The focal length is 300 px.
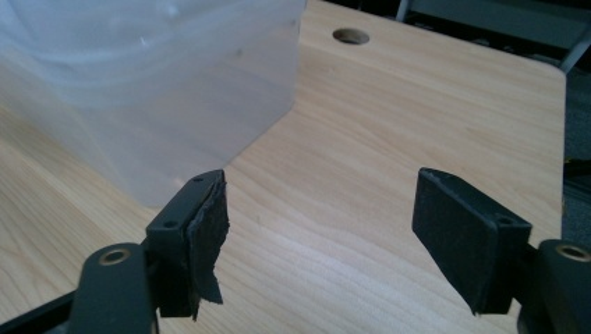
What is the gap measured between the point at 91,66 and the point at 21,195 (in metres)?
0.15

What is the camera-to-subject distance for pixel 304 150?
252mm

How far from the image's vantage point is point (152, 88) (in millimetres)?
151

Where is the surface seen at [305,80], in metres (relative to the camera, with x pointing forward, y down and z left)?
(0.322, -0.092, -0.012)

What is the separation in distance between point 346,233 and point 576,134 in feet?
5.35

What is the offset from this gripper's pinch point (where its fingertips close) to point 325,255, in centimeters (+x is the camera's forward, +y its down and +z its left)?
(8.0, 5.0, -1.1)

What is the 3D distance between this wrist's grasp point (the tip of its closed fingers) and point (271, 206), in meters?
0.11

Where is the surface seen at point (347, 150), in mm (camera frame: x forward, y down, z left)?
(254, -13, -44)

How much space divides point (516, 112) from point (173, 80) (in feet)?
1.05

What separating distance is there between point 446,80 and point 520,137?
99mm

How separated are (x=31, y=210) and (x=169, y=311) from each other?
201 millimetres

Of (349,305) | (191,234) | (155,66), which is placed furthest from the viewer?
(349,305)

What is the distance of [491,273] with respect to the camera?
0.222ft

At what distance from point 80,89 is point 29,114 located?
15.0cm

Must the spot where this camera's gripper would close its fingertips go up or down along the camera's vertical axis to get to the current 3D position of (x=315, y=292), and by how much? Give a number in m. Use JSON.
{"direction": "down", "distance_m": 0.067}

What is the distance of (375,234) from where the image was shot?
204 mm

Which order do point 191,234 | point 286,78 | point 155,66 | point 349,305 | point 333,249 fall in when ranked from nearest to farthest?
point 191,234, point 155,66, point 349,305, point 333,249, point 286,78

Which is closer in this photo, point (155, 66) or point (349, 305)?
point (155, 66)

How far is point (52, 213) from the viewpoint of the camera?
0.667 ft

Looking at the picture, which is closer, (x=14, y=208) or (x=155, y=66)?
(x=155, y=66)

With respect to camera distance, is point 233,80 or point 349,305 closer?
point 349,305

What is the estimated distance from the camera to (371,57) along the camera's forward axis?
0.36 meters

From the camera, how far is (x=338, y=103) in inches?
11.71

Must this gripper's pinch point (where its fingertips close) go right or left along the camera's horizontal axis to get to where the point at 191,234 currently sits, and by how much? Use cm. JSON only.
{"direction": "left", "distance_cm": 3.2}

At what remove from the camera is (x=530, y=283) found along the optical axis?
6.4 cm

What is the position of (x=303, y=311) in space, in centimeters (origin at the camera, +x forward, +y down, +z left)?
(17.0, 8.1, -0.5)

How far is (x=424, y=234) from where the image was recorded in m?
0.09
